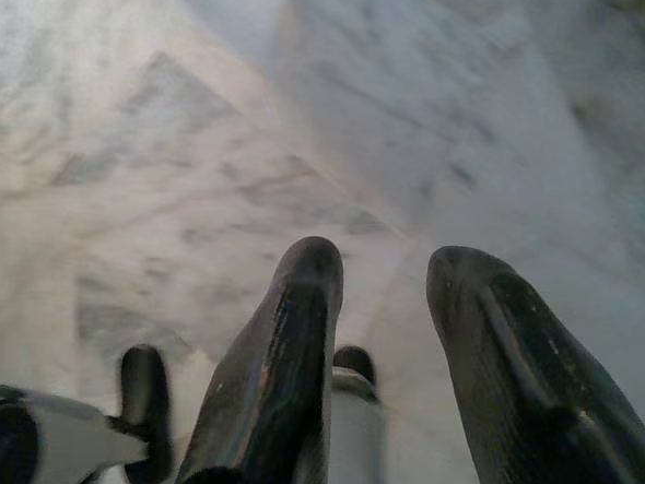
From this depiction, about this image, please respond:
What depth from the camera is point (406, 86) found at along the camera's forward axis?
26.20 inches

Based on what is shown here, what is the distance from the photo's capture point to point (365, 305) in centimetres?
64.6

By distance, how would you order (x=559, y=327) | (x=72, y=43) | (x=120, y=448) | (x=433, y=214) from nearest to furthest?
(x=559, y=327) → (x=120, y=448) → (x=433, y=214) → (x=72, y=43)

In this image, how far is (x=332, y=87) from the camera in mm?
678

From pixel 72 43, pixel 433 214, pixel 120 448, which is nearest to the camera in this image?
pixel 120 448

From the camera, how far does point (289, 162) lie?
675 mm

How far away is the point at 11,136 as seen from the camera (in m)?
0.74

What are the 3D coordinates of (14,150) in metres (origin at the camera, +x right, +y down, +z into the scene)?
(-0.507, -0.152, 0.733)

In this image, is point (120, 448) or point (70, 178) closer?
point (120, 448)

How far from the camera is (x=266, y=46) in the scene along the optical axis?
0.69 meters

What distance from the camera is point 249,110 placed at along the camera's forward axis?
0.69 meters

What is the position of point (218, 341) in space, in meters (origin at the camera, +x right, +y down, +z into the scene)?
(-0.156, 0.149, 0.667)

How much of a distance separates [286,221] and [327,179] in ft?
0.29

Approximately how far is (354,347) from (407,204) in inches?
8.77

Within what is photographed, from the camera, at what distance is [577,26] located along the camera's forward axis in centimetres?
72.9

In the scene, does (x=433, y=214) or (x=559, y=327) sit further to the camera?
(x=433, y=214)

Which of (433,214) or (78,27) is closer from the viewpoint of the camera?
(433,214)

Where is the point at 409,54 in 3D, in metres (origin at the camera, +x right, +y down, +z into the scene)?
(0.134, -0.289, 0.670)

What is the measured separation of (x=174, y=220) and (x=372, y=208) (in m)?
0.30

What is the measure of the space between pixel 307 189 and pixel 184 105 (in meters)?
0.24

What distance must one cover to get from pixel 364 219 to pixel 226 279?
0.23 meters

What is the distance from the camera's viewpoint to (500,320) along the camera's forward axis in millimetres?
67

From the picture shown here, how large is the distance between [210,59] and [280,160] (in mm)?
204
